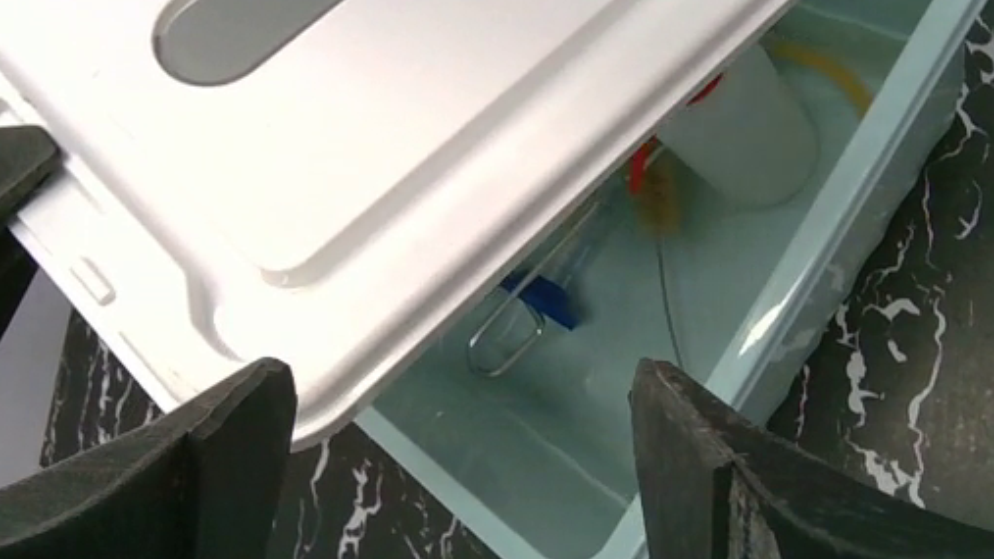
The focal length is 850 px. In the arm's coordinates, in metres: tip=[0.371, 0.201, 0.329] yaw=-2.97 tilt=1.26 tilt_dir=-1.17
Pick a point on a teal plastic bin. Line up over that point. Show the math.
Teal plastic bin: at (514, 444)
Spot straight below the gripper: (855, 482)
Gap right in the picture ≈ -0.143 m
Gap up in the picture ≈ 0.023 m
Picture right, in the arm's axes = (cos(yaw), sin(yaw)) = (cos(-2.97), sin(-2.97)) = (-0.985, -0.171)
Picture up, in the arm's axes = (-sin(yaw), cos(yaw)) = (0.171, -0.985)
Move = gap right × picture right + gap up × picture up = -0.143 × (-0.985, -0.171) + 0.023 × (0.171, -0.985) = (0.145, 0.002) m
Goal = tip + move = (0.371, 0.201) + (0.145, 0.002) = (0.516, 0.203) m
Length of the move = √(0.145² + 0.002²) = 0.145 m
Lined up already (within 0.02 m)? 0.145 ≥ 0.02, so no
